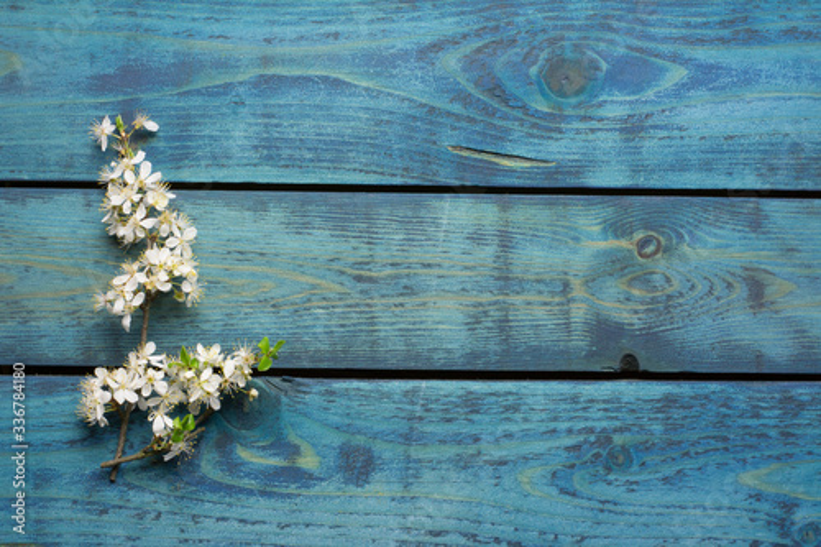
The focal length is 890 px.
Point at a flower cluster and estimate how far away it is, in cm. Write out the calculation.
Location: (143, 224)
Endpoints: (119, 117), (156, 294)
Apparent span = √((156 - 119)² + (294 - 117)²) = 181 px
Actual span ≈ 11.5 cm
Distance = focal length · actual span / apparent span = 890 · 11.5 / 181 = 56.5 cm
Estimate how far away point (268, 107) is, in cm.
58.5
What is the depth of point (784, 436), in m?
0.567
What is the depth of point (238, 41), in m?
0.588
